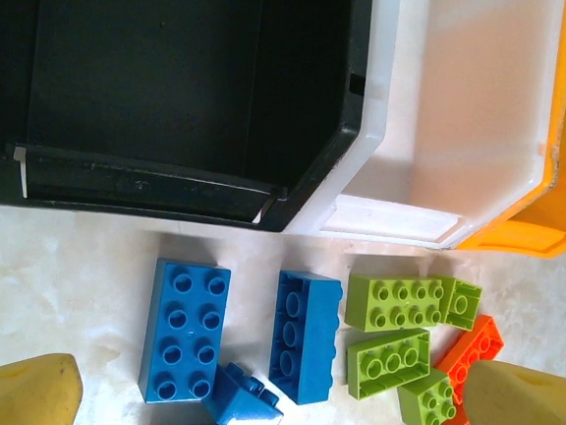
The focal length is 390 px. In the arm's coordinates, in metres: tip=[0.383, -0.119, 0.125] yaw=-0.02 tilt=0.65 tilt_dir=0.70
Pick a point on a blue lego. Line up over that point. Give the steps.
Blue lego: pixel (185, 323)
Spot straight below the gripper: (171, 304)
Gap right in the image ~ 0.005 m
Gap up in the image ~ -0.008 m
Image right, in the arm's axes = (cos(yaw), sin(yaw)) = (cos(-0.02), sin(-0.02)) = (1.000, -0.020)
Image up, in the arm's axes = (-sin(yaw), cos(yaw)) = (0.020, 1.000)
Move = gap right * image right + gap up * image up = 0.005 * (1.000, -0.020) + (-0.008) * (0.020, 1.000) = (0.005, -0.008) m
New position = tip + move = (0.383, -0.119) + (0.005, -0.008) = (0.388, -0.127) m
Distance to move = sqrt(0.005**2 + (-0.008)**2) = 0.009 m
Lined up before moving (within 0.02 m)? 0.009 < 0.02, so yes
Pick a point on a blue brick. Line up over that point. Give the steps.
Blue brick: pixel (308, 301)
Spot straight below the gripper: (171, 304)
Gap right in the image ~ 0.064 m
Gap up in the image ~ -0.003 m
Image right, in the arm's axes = (cos(yaw), sin(yaw)) = (cos(-0.02), sin(-0.02)) = (1.000, -0.020)
Image up, in the arm's axes = (-sin(yaw), cos(yaw)) = (0.020, 1.000)
Move = gap right * image right + gap up * image up = 0.064 * (1.000, -0.020) + (-0.003) * (0.020, 1.000) = (0.064, -0.004) m
New position = tip + move = (0.383, -0.119) + (0.064, -0.004) = (0.447, -0.123) m
Distance to move = sqrt(0.064**2 + (-0.004)**2) = 0.064 m
Lined up before moving (within 0.02 m)? 0.064 >= 0.02, so no
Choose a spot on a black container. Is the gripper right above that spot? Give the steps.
Black container: pixel (196, 108)
Spot straight below the gripper: (171, 304)
Gap right in the image ~ 0.016 m
Gap up in the image ~ 0.092 m
Image right, in the arm's axes = (cos(yaw), sin(yaw)) = (cos(-0.02), sin(-0.02)) = (1.000, -0.020)
Image up, in the arm's axes = (-sin(yaw), cos(yaw)) = (0.020, 1.000)
Move = gap right * image right + gap up * image up = 0.016 * (1.000, -0.020) + 0.092 * (0.020, 1.000) = (0.018, 0.092) m
New position = tip + move = (0.383, -0.119) + (0.018, 0.092) = (0.401, -0.027) m
Distance to move = sqrt(0.018**2 + 0.092**2) = 0.094 m
Lined up (within 0.02 m)? 0.094 >= 0.02, so no
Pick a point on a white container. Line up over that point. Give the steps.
White container: pixel (460, 153)
Spot straight below the gripper: (171, 304)
Gap right in the image ~ 0.159 m
Gap up in the image ~ 0.076 m
Image right, in the arm's axes = (cos(yaw), sin(yaw)) = (cos(-0.02), sin(-0.02)) = (1.000, -0.020)
Image up, in the arm's axes = (-sin(yaw), cos(yaw)) = (0.020, 1.000)
Move = gap right * image right + gap up * image up = 0.159 * (1.000, -0.020) + 0.076 * (0.020, 1.000) = (0.161, 0.073) m
New position = tip + move = (0.383, -0.119) + (0.161, 0.073) = (0.544, -0.046) m
Distance to move = sqrt(0.161**2 + 0.073**2) = 0.177 m
Lined up before moving (within 0.02 m)? 0.177 >= 0.02, so no
